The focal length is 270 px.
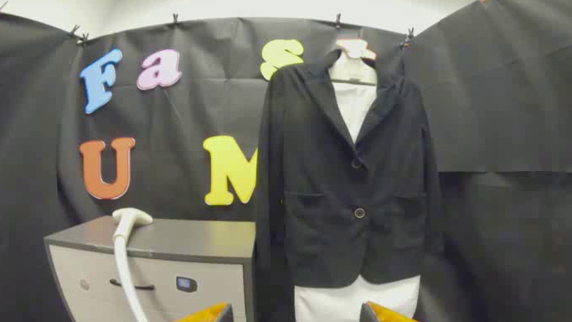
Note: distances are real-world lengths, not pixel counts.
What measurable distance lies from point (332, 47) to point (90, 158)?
1.274 metres

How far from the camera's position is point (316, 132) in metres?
0.613

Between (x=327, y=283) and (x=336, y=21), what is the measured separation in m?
1.346

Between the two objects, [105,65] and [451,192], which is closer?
[451,192]

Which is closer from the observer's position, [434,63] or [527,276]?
[527,276]

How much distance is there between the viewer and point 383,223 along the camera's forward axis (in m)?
0.583

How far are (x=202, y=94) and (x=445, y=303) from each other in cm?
140.3

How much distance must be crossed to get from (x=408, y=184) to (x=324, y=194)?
216 millimetres

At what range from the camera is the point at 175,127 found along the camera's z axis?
1.036 metres

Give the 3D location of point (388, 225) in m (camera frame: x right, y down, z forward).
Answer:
(0.239, 0.167, 0.582)

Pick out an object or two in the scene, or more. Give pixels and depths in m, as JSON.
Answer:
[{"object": "black blazer", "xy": [347, 181], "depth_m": 0.605}, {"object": "white mannequin torso", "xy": [347, 308], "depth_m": 0.528}, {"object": "grey cabinet", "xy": [196, 241], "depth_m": 0.548}]

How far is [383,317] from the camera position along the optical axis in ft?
0.365

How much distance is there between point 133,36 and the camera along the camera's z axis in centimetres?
105.0

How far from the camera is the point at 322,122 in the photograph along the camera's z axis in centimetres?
61.6

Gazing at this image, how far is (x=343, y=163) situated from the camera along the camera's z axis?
60.8 centimetres

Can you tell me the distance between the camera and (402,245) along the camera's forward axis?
56.9 cm

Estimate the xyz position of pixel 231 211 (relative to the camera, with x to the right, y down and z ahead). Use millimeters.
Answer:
(-221, 228, 1053)
